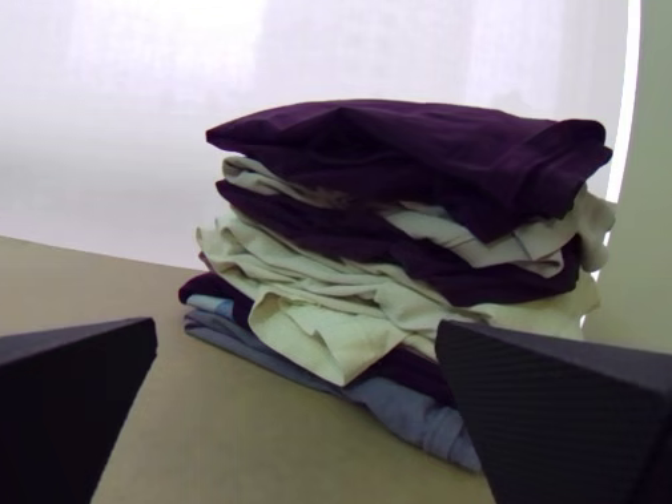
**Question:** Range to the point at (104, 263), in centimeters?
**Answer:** 51.0

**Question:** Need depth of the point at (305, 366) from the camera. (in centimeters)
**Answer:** 34.5

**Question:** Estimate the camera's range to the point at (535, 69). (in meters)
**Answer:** 0.584

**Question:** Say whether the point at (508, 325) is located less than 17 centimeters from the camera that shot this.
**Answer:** No.

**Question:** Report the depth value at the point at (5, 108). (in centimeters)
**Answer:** 51.6

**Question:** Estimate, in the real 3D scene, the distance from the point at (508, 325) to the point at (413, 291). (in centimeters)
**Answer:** 7.2

